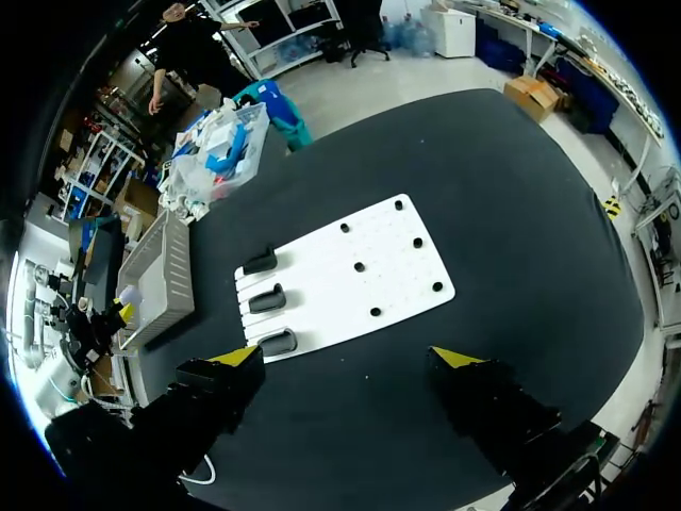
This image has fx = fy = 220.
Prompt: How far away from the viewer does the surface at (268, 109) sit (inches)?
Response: around 37.8 in

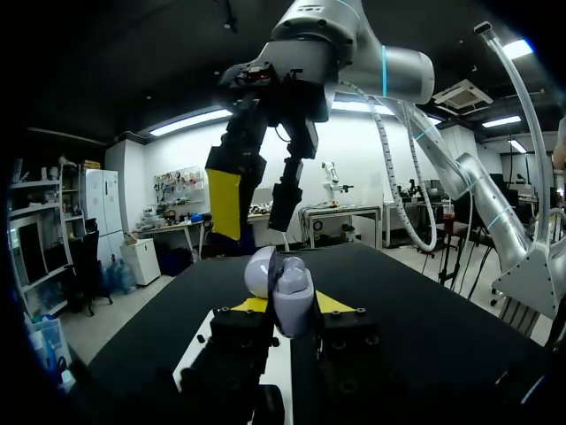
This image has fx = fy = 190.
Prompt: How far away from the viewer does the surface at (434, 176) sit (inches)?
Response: around 125.7 in

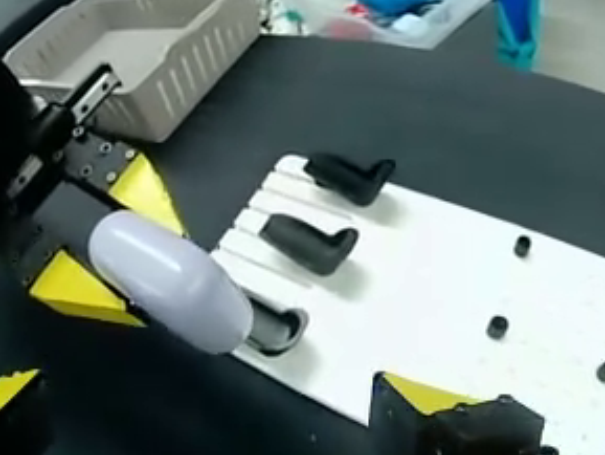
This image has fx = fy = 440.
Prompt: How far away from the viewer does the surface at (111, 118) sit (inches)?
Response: around 16.3 in

